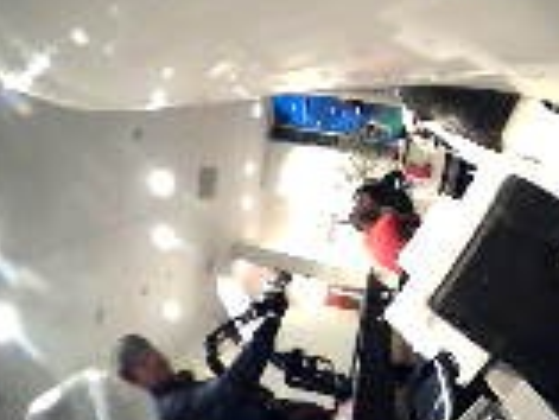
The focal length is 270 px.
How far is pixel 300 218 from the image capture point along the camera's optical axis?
592.5 centimetres

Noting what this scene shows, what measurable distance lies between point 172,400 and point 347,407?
0.707 metres

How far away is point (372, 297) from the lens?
1.019m

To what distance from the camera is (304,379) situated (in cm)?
100.6

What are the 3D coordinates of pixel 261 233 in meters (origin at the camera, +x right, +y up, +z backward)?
(-0.416, -0.520, -6.264)

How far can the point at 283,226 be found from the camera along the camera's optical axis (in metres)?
6.073

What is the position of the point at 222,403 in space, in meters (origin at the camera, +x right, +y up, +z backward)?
(-0.243, -0.661, -0.843)

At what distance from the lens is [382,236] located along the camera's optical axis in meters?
1.526

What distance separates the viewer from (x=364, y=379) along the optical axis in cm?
60.4

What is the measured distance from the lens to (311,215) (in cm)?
583.5

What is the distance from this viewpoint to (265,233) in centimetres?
622.4

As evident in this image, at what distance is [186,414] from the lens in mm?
809

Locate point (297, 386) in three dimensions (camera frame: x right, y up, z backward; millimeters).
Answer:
(29, -717, -1003)
